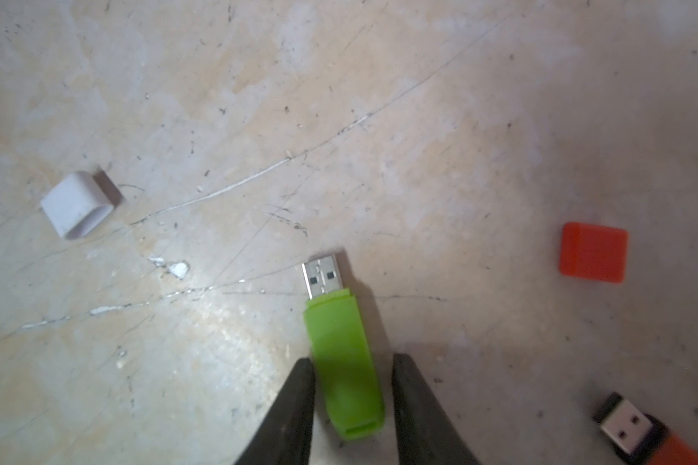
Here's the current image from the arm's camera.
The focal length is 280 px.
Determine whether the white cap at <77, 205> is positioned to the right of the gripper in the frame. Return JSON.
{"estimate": false}

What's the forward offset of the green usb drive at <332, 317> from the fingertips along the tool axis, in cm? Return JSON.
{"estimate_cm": 0.7}

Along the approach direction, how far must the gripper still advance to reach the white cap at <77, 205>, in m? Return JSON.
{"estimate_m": 0.028}

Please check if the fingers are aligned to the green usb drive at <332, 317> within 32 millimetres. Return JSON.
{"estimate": true}

